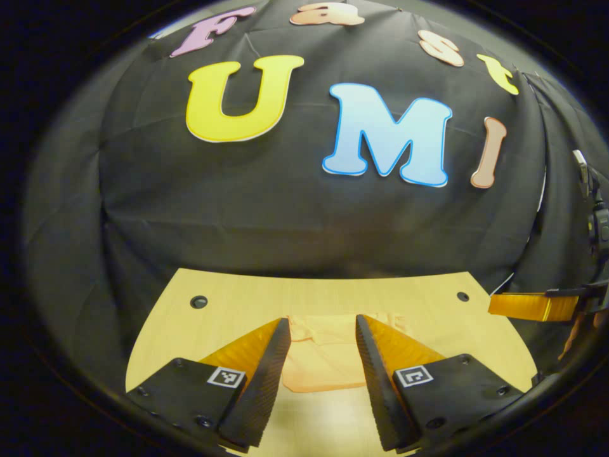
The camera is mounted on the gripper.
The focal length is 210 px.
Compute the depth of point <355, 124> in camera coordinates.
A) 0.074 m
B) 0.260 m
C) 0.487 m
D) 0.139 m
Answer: C
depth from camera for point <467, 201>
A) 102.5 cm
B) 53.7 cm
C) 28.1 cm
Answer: B
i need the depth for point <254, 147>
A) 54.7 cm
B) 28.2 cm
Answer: A
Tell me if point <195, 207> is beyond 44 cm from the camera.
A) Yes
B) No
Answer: A
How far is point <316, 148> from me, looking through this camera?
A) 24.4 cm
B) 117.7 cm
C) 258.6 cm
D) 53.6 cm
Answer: D
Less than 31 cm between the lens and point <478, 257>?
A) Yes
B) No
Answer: B
